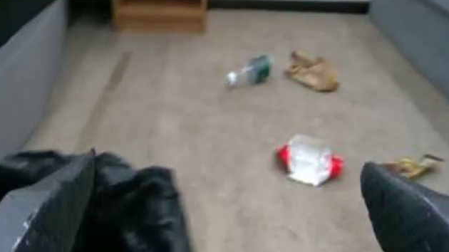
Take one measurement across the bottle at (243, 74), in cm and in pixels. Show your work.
Actual size ≈ 15.6 cm
Endpoints: (227, 80), (271, 65)
Size in the image = √((271 − 227)² + (80 − 65)²) = 46 px
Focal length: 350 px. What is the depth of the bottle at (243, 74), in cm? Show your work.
Distance from the camera = focal length × actual size / size in the image = 350 × 15.6 / 46 = 118.7 cm
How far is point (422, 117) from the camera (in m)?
1.018
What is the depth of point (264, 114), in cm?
101.7
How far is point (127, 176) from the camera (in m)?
0.329
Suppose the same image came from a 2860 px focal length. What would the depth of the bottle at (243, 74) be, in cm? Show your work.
Distance from the camera = focal length × actual size / size in the image = 2860 × 15.6 / 46 = 969.9 cm
